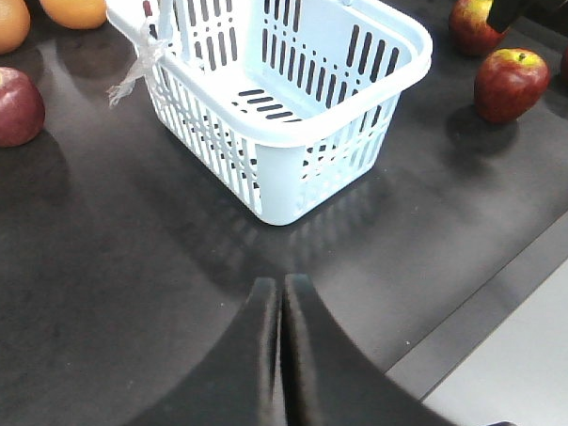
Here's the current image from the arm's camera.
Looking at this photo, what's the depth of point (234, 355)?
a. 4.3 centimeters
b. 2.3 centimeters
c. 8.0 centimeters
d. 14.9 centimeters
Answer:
c. 8.0 centimeters
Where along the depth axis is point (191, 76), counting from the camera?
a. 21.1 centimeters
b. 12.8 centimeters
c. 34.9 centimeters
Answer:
c. 34.9 centimeters
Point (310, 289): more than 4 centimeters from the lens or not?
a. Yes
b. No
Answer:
a. Yes
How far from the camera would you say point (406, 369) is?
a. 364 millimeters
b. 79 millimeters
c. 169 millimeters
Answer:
a. 364 millimeters
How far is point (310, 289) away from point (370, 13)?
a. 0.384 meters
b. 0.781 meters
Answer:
a. 0.384 meters
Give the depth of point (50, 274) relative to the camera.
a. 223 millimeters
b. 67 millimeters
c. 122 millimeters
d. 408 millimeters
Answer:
d. 408 millimeters
